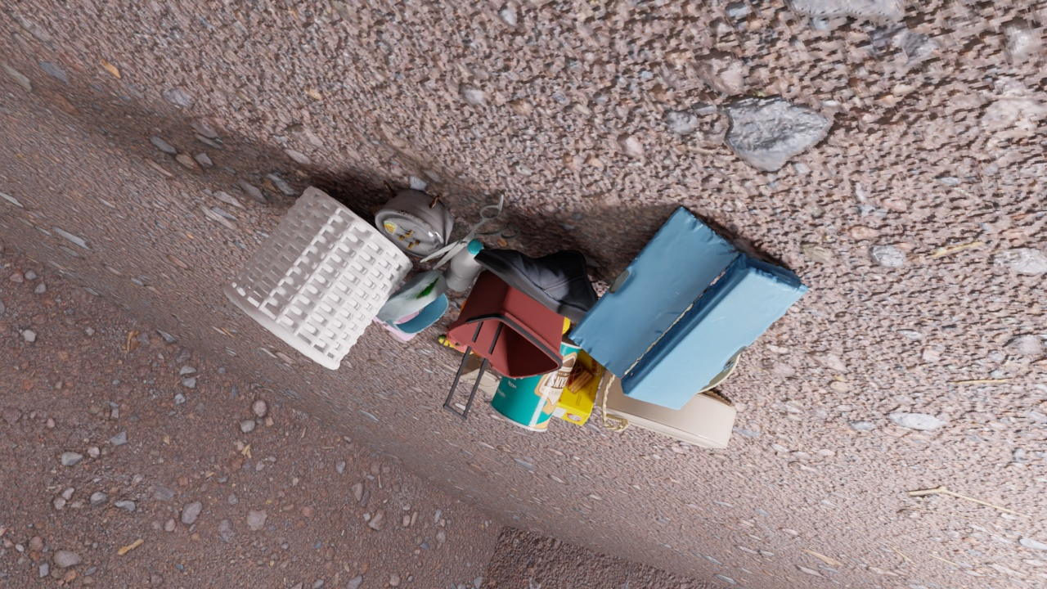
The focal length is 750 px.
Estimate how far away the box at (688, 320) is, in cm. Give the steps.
Edges: (626, 395), (761, 260)
Physical size parallel to the image plane ≈ 21.5 cm
Apparent size = √((761 − 626)² + (395 − 260)²) = 191 px
Depth = focal length × physical size / apparent size = 750 × 21.5 / 191 = 84.4 cm
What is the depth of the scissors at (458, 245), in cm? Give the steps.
Edges: (422, 263), (504, 194)
Physical size parallel to the image plane ≈ 13.5 cm
Apparent size = √((504 − 422)² + (263 − 194)²) = 107 px
Depth = focal length × physical size / apparent size = 750 × 13.5 / 107 = 94.6 cm
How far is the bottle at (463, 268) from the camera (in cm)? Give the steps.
Edges: (480, 241), (450, 289)
Physical size parallel to the image plane ≈ 8.1 cm
Apparent size = √((480 − 450)² + (289 − 241)²) = 57 px
Depth = focal length × physical size / apparent size = 750 × 8.1 / 57 = 106.6 cm
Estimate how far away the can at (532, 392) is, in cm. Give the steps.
Edges: (565, 338), (526, 429)
Physical size parallel to the image plane ≈ 15.6 cm
Apparent size = √((565 − 526)² + (429 − 338)²) = 99 px
Depth = focal length × physical size / apparent size = 750 × 15.6 / 99 = 118.2 cm
